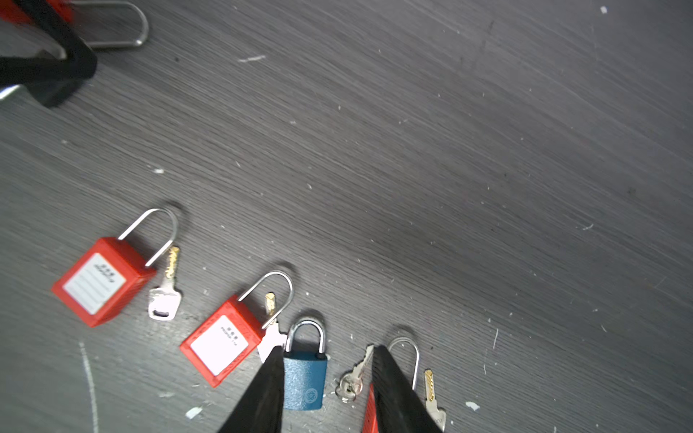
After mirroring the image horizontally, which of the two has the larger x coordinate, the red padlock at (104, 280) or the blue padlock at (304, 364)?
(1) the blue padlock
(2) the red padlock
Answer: 2
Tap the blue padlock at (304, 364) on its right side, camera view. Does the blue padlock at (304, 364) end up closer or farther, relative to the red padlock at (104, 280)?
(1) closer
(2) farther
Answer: 1
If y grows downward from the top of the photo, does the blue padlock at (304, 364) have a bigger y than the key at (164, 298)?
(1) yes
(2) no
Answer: 1
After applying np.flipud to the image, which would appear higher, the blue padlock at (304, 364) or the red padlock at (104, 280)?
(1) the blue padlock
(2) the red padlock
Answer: 1
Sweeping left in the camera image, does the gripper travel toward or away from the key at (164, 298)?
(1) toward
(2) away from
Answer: 1
